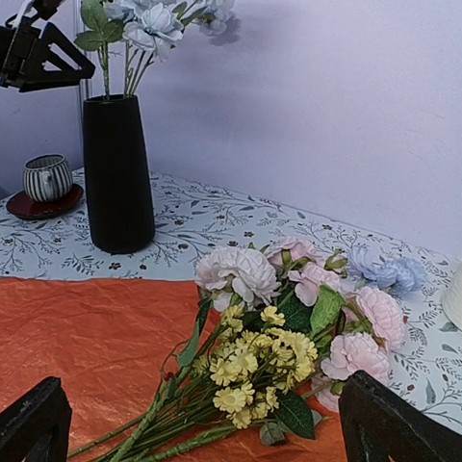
what is distance of the black vase to the camera
No need to be exact.
around 42 cm
what is distance of the red saucer to the camera
No need to be exact.
around 57 cm
How much is the width of the black vase? No need to be exact.
around 8 cm
Determine the distance from the red saucer seen at (20, 206) to the black vase seen at (118, 194). No need to be exact.
around 28 cm
